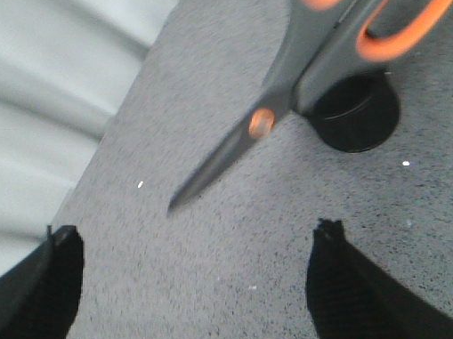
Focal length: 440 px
What lateral correction lines the TCP up with the scissors? Answer in a sentence. It comes to 57mm right.
Going 50mm along the direction the fingers point: short of the scissors still? yep
